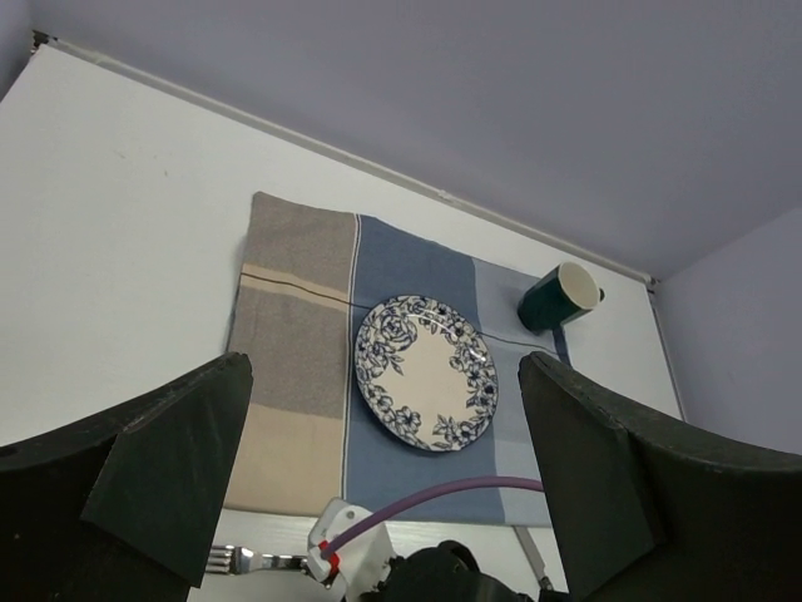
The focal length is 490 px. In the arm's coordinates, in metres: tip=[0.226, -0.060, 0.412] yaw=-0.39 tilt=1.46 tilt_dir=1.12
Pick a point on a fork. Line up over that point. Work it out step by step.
Fork: pixel (227, 558)
Going straight down, the gripper lands at: (203, 528)
Offset right in the picture ≈ 0.026 m
Offset up in the picture ≈ -0.024 m
Picture right, in the arm's axes = (cos(yaw), sin(yaw)) = (cos(-0.39), sin(-0.39)) = (0.925, -0.380)
Picture up, in the arm's axes = (-sin(yaw), cos(yaw)) = (0.380, 0.925)
Move = offset right × picture right + offset up × picture up = 0.026 × (0.925, -0.380) + (-0.024) × (0.380, 0.925) = (0.015, -0.032) m
Goal = tip + move = (0.226, -0.060) + (0.015, -0.032) = (0.241, -0.092) m
Distance to move = √(0.015² + (-0.032)²) = 0.035 m
Lined up already (within 0.02 m)? 0.035 ≥ 0.02, so no
